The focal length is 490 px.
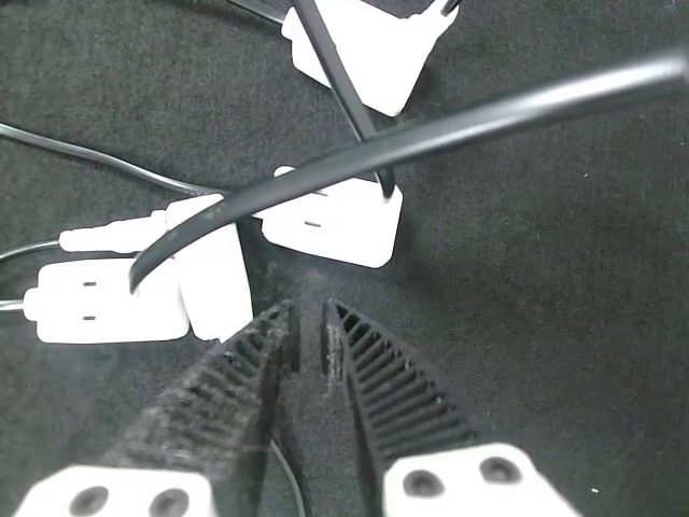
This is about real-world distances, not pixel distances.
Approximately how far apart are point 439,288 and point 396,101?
2.86 inches

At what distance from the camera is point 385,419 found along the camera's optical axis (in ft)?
0.29

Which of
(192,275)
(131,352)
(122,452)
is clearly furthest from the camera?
(131,352)

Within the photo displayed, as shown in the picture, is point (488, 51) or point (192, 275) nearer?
point (192, 275)

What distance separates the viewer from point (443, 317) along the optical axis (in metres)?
0.19

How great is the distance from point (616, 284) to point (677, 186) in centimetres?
4.7

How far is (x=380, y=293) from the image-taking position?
0.627 feet

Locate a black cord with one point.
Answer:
(431, 134)

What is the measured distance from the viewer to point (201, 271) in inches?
6.40

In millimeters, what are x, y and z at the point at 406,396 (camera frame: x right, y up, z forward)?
(13, -28, 95)

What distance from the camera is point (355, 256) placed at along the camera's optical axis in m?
0.17

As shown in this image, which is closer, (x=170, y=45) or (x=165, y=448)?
(x=165, y=448)

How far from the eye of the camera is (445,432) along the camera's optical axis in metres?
0.09

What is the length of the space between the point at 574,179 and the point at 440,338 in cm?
8.3

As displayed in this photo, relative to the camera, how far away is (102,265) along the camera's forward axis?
0.17 meters

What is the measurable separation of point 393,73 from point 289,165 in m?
0.05

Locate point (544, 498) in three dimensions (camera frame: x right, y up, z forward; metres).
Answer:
(0.030, -0.036, 0.072)

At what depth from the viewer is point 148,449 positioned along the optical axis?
0.270ft
